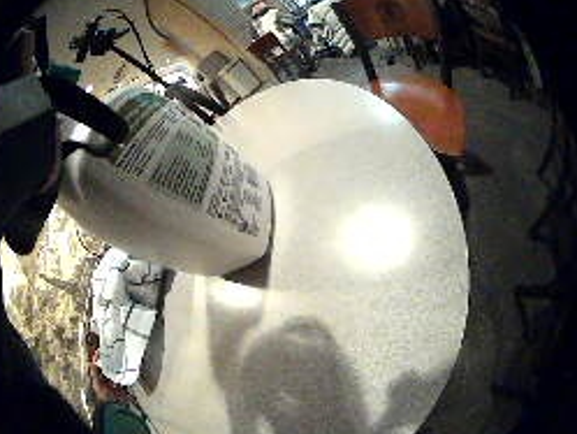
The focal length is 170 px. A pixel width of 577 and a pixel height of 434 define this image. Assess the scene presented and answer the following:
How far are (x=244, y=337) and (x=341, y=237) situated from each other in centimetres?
9.0

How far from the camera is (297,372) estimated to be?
7.3cm

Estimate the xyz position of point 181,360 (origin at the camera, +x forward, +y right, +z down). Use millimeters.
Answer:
(117, -101, 142)

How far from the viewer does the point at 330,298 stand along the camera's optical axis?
0.274ft

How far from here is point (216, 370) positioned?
0.316 feet

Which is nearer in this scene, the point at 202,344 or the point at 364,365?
the point at 364,365

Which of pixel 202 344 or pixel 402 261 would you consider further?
pixel 202 344

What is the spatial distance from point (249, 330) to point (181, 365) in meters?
0.11

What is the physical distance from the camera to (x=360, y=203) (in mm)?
95

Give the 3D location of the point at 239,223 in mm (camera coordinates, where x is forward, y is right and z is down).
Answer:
(106, -30, 4)

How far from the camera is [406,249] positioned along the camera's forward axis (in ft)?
0.24

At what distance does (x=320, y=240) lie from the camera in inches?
3.96

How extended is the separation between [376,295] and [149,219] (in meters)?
0.11

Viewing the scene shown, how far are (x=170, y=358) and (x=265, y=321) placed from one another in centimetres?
14.6

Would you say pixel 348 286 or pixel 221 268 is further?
pixel 221 268

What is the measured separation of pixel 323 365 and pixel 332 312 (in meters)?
0.03

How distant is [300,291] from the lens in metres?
0.09

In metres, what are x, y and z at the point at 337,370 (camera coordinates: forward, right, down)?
(0.065, 0.026, 0.073)

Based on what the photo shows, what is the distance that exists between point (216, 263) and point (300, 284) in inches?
2.18

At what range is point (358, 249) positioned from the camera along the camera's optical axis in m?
0.09

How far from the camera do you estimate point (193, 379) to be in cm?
10.1
